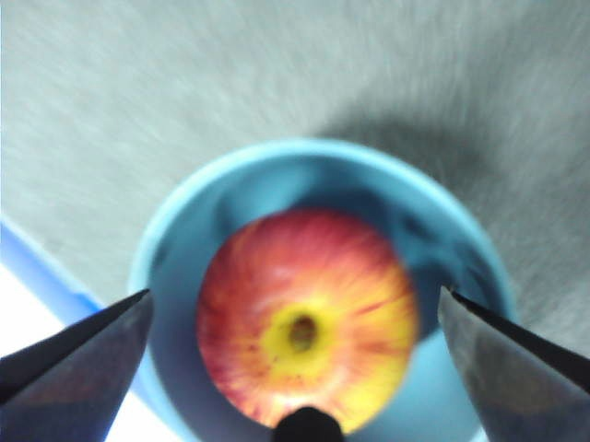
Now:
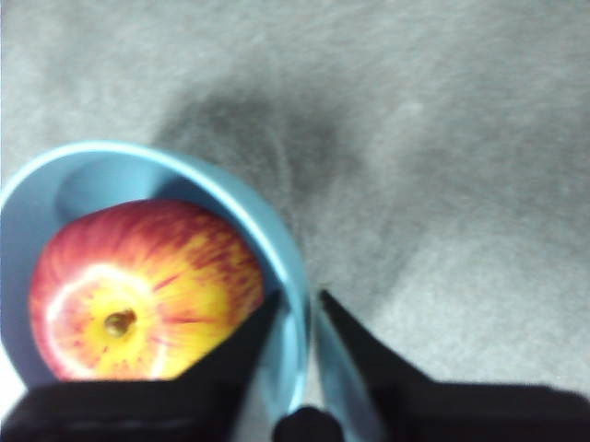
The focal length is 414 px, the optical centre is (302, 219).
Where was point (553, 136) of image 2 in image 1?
out of view
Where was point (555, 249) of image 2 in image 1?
out of view
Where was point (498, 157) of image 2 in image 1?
out of view
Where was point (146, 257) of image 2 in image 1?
[352, 280]
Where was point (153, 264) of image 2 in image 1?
[359, 289]
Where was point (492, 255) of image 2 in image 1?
out of view
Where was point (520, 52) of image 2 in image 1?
out of view
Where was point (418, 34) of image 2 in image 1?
out of view
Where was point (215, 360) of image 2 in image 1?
on the gripper
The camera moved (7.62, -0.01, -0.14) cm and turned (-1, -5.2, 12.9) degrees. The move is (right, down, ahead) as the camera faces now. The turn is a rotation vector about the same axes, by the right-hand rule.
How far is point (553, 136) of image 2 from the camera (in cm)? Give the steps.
Match in image 1: out of view, so can't triangulate
Estimated depth ≈ 14.0 cm
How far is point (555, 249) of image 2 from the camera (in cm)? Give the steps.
Match in image 1: out of view, so can't triangulate
Estimated depth ≈ 14.8 cm
